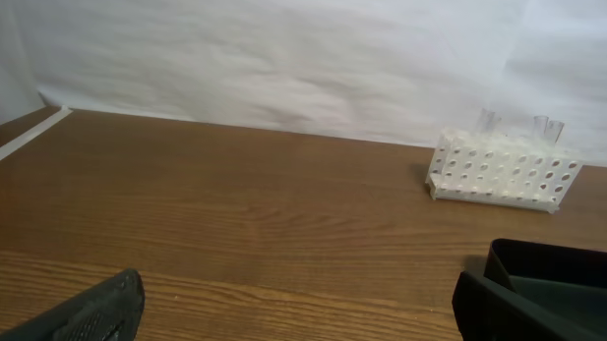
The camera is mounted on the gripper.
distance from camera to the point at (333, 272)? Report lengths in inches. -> 12.9 inches
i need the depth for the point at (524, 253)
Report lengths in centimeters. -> 33.1 centimeters
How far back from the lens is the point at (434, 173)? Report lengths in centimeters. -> 48.3 centimeters
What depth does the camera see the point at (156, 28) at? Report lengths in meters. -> 0.565 meters
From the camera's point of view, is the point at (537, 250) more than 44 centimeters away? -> No
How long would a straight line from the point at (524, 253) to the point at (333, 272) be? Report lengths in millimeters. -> 199 millimeters
